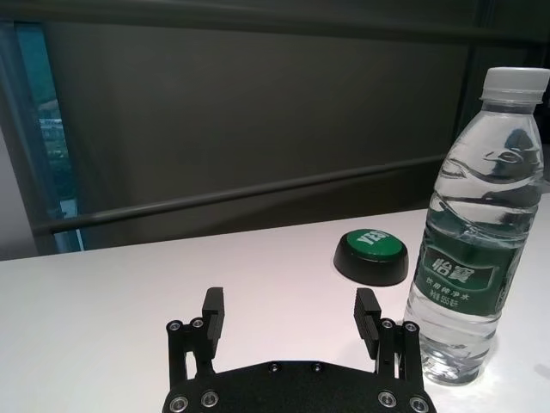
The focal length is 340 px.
Check the photo: how much farther is the green button at column 370, row 255 than the spot at column 267, row 360 (metres)? Digits only.
0.090
What's the straight distance from the green button at column 370, row 255 over to the spot at column 267, row 360 (metres)? Digits only.
0.159
How far does the spot at column 82, row 163 sit from the spot at column 392, row 83 (metres)? Digits only.
0.898
Check which of the spot at column 142, row 308 and the spot at column 157, row 52 is farther from the camera.
spot at column 157, row 52
If you measured straight from the spot at column 142, row 308 to the spot at column 445, row 98 with a ruler, what would you get (metres)? Digits only.
1.218
